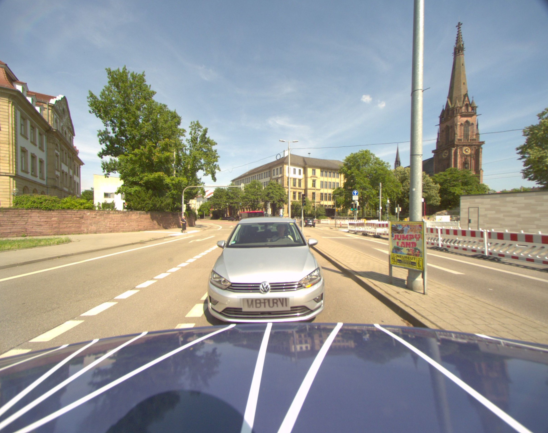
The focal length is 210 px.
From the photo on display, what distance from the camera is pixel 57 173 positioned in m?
34.2

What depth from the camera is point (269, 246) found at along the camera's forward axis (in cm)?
478

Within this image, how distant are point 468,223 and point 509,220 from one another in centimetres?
167

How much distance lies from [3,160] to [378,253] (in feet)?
122

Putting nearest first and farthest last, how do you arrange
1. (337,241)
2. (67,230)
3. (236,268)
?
(236,268)
(337,241)
(67,230)

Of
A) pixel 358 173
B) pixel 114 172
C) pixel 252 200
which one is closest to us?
pixel 114 172

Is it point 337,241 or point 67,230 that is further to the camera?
point 67,230

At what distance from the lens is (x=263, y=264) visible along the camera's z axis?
3.20 meters

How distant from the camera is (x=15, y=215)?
49.8 ft

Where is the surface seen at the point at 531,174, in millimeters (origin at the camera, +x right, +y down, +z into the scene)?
(44867, -7353, 37077)

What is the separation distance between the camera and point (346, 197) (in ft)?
196

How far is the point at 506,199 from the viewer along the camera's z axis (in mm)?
11539

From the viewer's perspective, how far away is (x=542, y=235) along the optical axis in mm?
10587

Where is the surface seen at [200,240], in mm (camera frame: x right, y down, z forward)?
(-5702, 1844, 15966)

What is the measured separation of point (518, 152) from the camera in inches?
1578

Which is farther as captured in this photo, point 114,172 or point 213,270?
point 114,172

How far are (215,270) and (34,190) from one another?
39.5 metres

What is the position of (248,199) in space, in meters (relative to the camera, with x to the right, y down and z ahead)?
(-8.60, -5.61, 70.38)

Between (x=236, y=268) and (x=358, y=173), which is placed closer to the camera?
(x=236, y=268)

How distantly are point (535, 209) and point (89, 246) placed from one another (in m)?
24.2

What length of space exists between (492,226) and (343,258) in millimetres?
10857

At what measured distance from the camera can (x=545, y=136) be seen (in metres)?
36.0

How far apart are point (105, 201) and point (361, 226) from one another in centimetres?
7486
